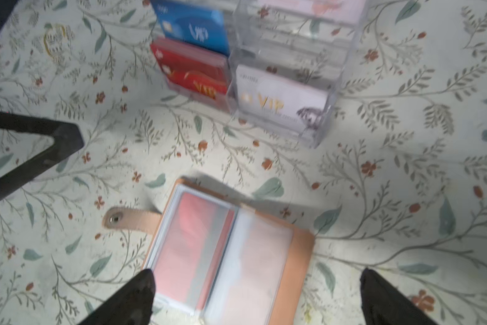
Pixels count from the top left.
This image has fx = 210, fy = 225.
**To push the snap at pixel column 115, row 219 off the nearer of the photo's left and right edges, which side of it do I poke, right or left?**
right

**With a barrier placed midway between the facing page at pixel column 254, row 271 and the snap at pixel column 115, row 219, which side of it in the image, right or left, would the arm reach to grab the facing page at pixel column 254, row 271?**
right

